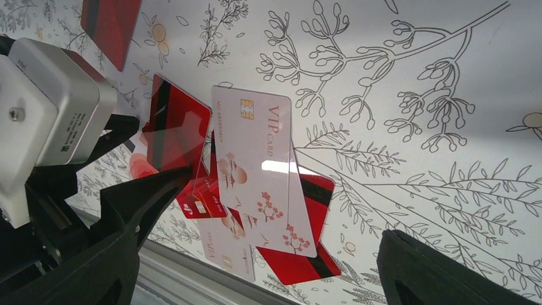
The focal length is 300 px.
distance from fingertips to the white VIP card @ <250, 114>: 91 mm
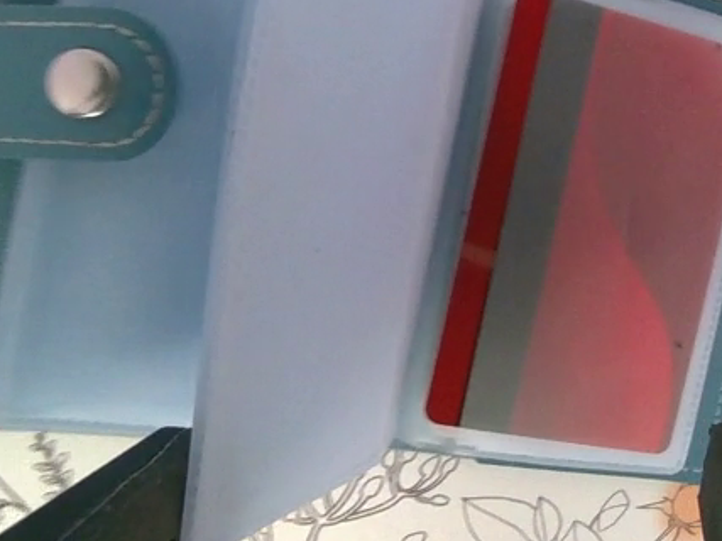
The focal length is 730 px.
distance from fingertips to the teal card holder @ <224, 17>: 75 mm
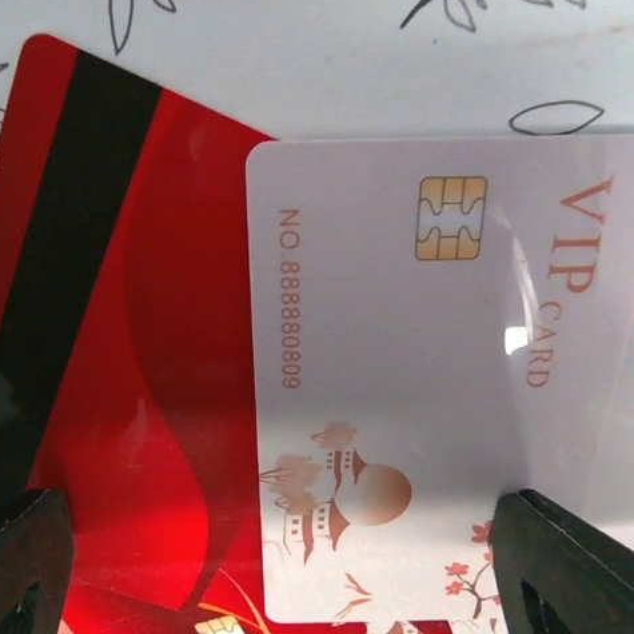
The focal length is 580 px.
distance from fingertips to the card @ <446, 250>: 51 mm
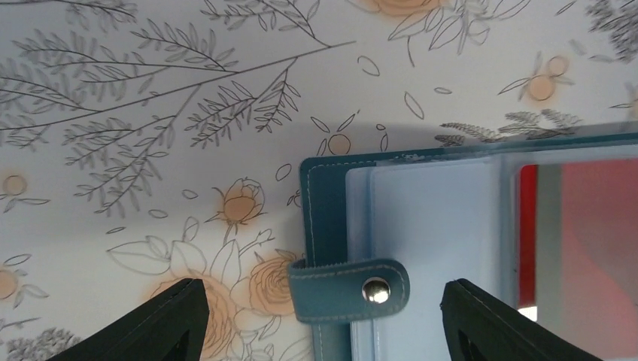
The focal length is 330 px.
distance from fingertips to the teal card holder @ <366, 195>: 36 mm
